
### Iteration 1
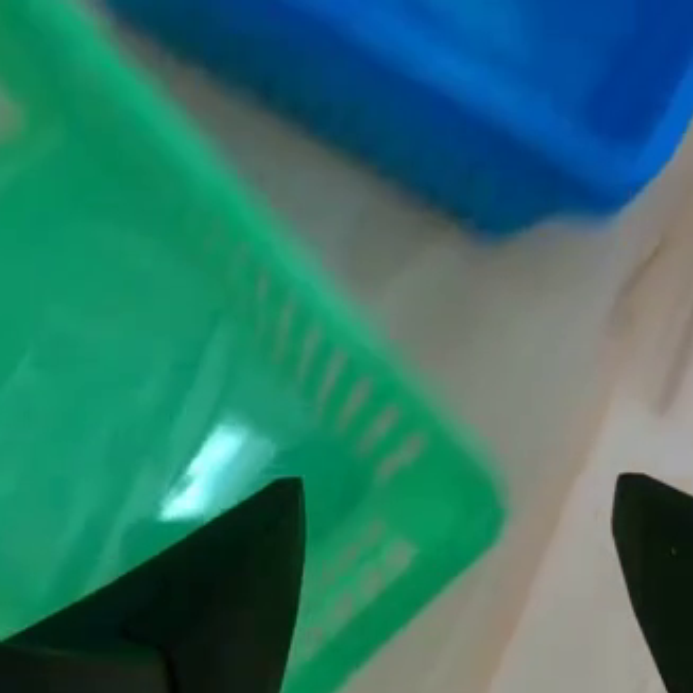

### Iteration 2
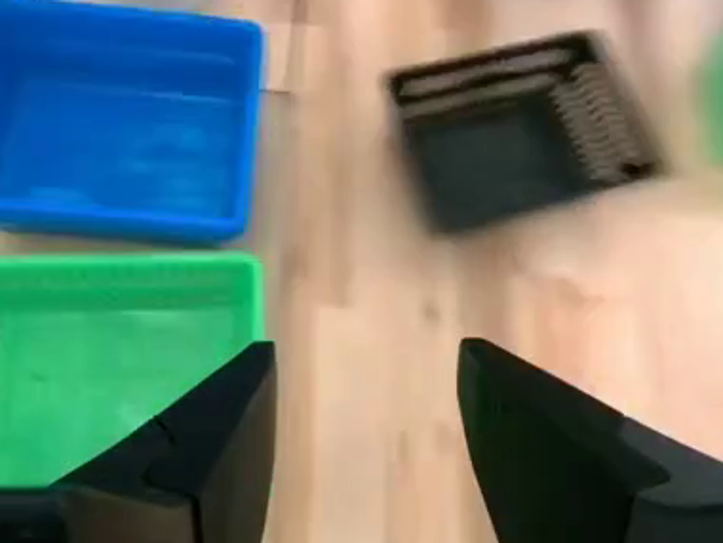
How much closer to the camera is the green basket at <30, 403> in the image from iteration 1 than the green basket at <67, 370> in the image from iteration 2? 0.111 m
